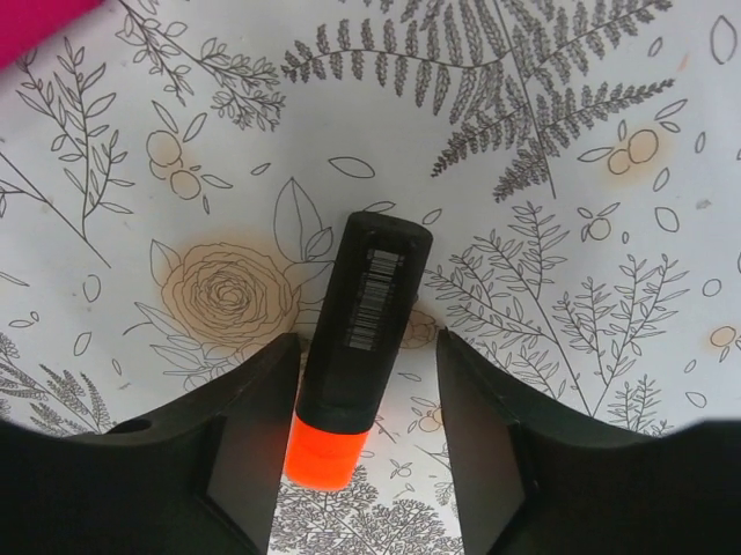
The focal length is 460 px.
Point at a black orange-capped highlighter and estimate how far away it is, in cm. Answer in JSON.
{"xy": [360, 313], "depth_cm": 13.1}
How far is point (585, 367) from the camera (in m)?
0.158
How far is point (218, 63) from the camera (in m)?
0.108
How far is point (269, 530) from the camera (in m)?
0.103
